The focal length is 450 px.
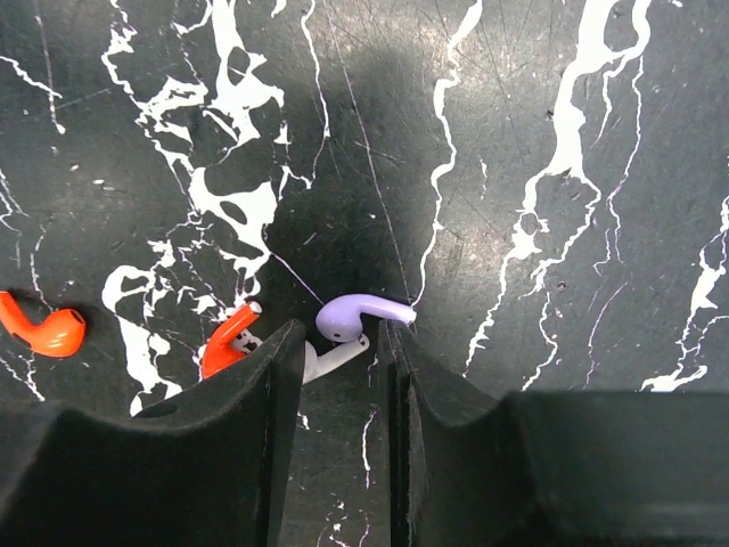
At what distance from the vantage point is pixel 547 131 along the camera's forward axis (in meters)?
0.132

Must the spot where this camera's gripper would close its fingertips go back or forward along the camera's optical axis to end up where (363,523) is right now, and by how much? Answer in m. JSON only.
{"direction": "forward", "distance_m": 0.047}

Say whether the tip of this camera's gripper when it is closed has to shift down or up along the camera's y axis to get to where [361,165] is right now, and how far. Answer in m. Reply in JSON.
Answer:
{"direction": "up", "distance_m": 0.051}

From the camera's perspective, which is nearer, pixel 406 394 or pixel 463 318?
pixel 406 394

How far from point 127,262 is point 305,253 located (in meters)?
0.061

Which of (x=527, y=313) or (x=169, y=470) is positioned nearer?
(x=169, y=470)

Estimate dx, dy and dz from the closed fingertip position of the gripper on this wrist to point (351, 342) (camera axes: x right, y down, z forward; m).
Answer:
(0.003, 0.006, 0.007)

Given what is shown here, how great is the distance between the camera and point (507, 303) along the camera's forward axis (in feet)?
0.503

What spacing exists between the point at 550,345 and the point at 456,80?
9.6cm

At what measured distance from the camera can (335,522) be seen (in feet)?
0.643

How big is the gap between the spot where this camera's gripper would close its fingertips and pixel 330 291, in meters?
0.013

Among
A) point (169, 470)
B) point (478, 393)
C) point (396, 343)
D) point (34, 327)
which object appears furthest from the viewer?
point (34, 327)

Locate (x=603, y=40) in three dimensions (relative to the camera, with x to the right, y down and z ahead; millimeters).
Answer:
(66, -65, 122)

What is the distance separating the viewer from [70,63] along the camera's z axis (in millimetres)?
127

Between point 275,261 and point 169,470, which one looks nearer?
point 169,470

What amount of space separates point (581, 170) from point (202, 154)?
0.380 feet

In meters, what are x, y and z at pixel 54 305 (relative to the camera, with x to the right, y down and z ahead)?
(-0.110, 0.010, 0.157)

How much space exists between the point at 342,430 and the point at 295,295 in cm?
6.0

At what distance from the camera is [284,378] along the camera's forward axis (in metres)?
0.102

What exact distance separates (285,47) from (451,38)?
46mm

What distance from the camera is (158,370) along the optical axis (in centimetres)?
16.7

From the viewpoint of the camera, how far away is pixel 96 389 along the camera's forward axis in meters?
0.171

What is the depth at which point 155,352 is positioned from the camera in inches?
6.45

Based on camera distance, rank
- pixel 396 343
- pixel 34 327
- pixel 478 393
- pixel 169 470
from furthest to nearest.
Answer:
pixel 34 327 > pixel 396 343 > pixel 478 393 > pixel 169 470

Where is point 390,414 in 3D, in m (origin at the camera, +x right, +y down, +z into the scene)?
(0.006, 0.031, 0.102)

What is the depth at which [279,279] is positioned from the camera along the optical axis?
0.497 feet

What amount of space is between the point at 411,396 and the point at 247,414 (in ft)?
0.097
